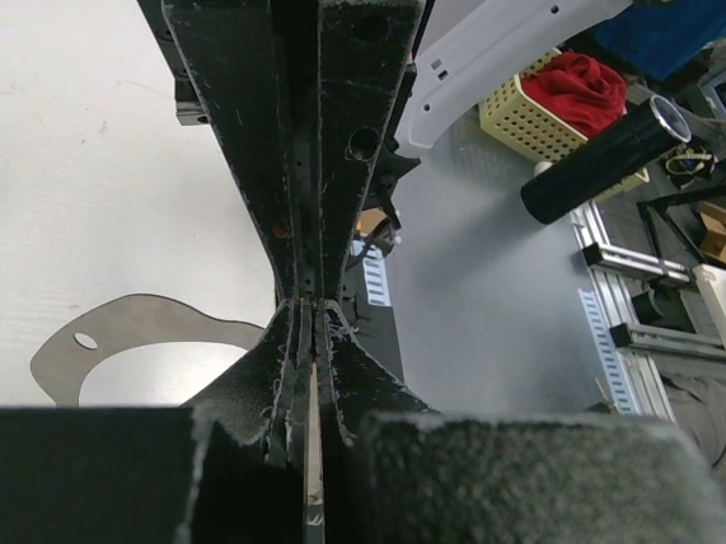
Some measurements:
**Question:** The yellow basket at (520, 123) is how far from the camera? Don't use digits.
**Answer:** eighty-one centimetres

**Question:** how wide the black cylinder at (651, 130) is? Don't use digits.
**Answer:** six centimetres

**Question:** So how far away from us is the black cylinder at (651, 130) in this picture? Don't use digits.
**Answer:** sixty-six centimetres

